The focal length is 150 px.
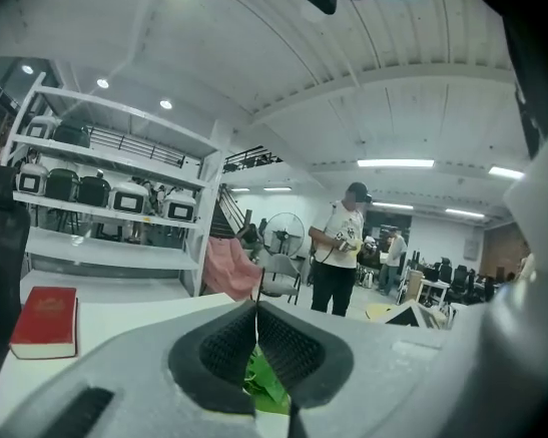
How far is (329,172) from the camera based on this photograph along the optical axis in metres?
3.575

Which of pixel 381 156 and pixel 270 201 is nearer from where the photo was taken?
pixel 381 156

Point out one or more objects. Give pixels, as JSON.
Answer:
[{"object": "plant", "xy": [266, 379]}]

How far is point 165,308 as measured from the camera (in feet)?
1.412

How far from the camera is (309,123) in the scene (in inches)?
89.56

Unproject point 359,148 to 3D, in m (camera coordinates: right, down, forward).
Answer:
(1.619, -1.317, 2.579)

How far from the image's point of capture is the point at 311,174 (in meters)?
3.888

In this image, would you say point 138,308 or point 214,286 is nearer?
point 138,308

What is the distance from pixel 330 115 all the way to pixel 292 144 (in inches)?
45.89

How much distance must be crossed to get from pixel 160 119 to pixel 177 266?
136.2 cm

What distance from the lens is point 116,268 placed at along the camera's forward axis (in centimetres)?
116.6

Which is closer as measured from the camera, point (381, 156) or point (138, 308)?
point (138, 308)

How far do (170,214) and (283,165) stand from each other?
12.919ft

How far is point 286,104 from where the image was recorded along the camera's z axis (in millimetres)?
1782

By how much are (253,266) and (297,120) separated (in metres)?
2.346

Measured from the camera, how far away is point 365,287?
148.22 inches

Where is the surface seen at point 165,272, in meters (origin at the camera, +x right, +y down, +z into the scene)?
(-1.430, 0.709, 1.641)

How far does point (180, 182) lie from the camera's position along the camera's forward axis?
142.0 centimetres
